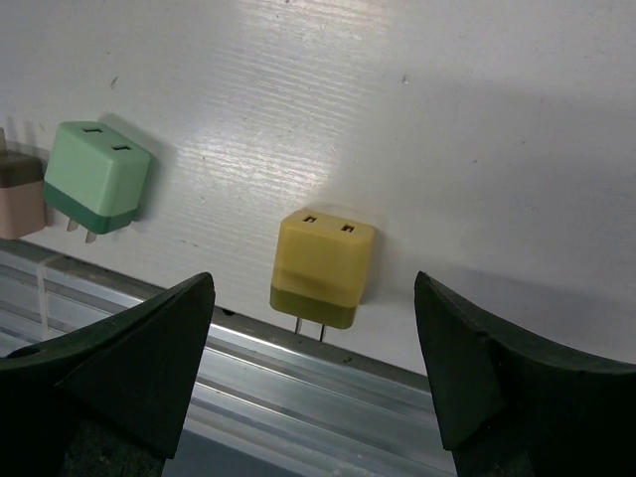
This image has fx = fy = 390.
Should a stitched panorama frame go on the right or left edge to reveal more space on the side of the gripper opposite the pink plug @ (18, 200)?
Right.
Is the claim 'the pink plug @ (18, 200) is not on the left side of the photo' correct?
No.
